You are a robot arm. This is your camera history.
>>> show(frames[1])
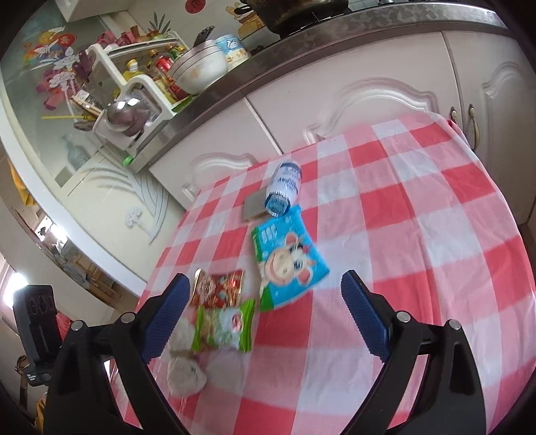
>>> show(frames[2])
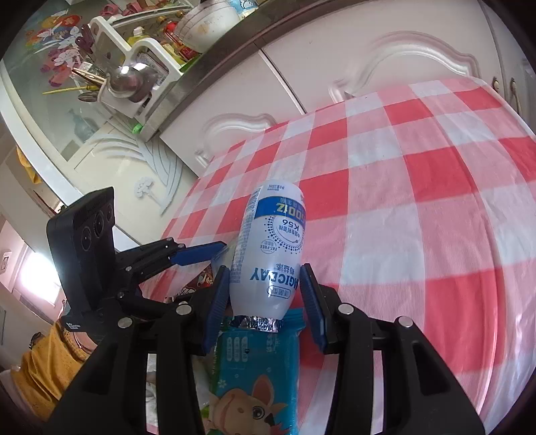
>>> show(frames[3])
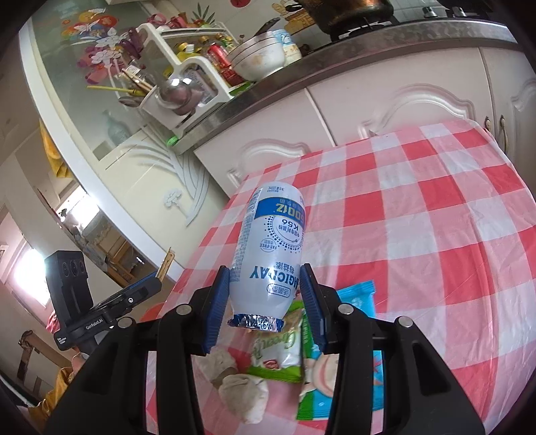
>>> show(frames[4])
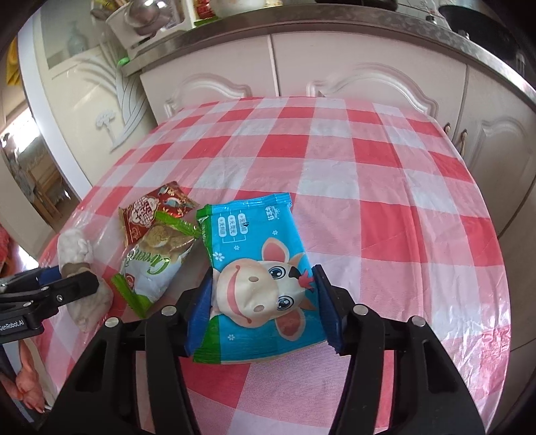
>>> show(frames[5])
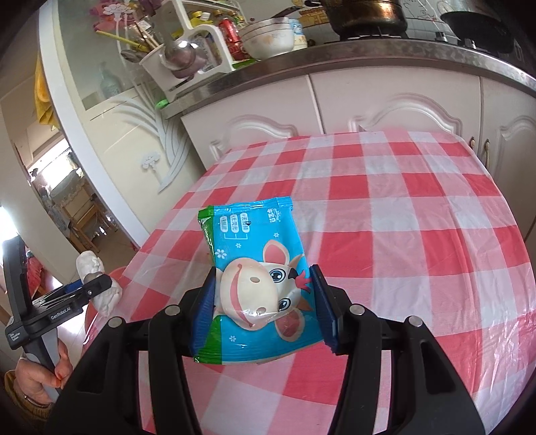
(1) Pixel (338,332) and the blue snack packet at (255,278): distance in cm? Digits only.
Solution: 5.1
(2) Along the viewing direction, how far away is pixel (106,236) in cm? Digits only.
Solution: 197.6
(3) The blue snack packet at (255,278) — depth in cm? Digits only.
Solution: 10.4
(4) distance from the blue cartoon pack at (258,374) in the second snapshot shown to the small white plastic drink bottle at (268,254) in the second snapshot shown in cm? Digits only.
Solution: 7.4
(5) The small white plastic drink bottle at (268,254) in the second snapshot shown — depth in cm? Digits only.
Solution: 10.7
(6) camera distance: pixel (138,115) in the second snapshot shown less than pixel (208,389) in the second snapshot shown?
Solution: No.
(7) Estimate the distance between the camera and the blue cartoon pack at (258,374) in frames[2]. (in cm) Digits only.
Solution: 9.4
